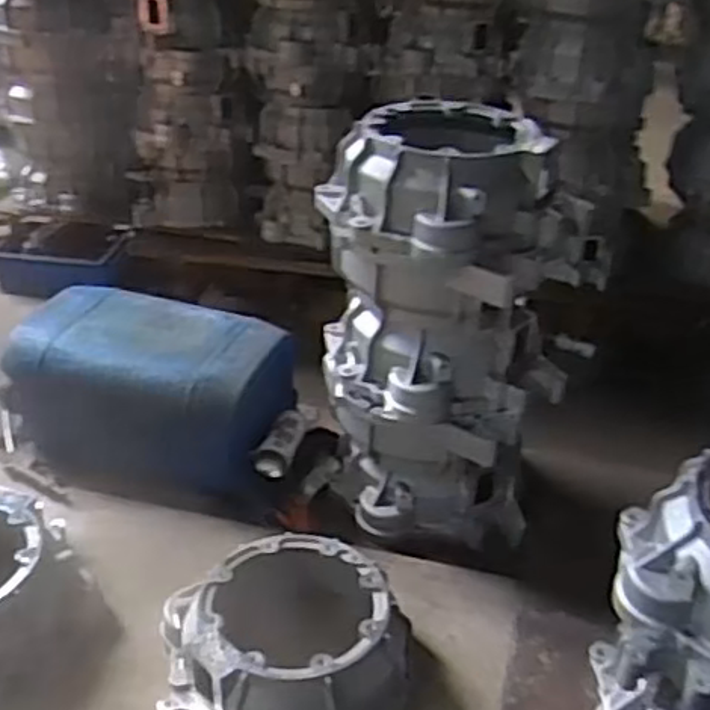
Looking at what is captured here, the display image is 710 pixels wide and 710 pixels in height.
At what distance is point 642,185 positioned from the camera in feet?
8.62

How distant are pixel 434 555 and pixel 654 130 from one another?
1718 mm

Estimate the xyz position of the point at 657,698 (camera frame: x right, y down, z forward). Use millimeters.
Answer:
(363, 412, 1048)

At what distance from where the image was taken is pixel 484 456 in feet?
4.33

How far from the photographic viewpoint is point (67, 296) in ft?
5.53

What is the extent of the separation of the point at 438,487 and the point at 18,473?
75.4cm

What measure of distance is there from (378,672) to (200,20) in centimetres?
197.2

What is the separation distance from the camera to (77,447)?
1544mm

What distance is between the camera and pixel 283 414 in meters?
1.64

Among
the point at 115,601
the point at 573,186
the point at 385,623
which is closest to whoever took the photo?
the point at 385,623

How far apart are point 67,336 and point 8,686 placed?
63.8cm

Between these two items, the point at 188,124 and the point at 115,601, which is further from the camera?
the point at 188,124

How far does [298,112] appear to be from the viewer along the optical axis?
8.464 feet

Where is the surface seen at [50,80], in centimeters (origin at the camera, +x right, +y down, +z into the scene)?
(-91.2, -82.1, 267.9)

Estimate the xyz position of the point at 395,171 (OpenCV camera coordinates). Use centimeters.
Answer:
(5.5, -25.0, 121.2)

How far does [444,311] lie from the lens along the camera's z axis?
4.207 feet

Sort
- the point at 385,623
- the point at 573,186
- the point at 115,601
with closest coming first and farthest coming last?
the point at 385,623 → the point at 115,601 → the point at 573,186

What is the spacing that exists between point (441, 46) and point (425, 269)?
138.9cm

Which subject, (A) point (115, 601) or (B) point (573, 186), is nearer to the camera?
(A) point (115, 601)

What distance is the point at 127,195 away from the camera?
9.172ft

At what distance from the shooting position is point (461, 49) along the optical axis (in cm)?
242.7

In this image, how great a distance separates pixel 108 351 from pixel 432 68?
1.32 m
